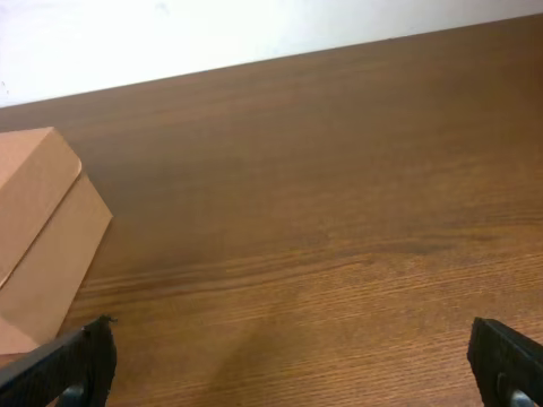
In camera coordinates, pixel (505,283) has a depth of 24.4 centimeters.
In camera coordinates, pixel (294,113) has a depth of 45.2 centimeters.
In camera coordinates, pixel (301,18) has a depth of 55.2 centimeters.
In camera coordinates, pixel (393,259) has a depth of 27.4 centimeters.
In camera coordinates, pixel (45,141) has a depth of 27.8 centimeters.
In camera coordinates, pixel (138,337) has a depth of 26.2 centimeters.
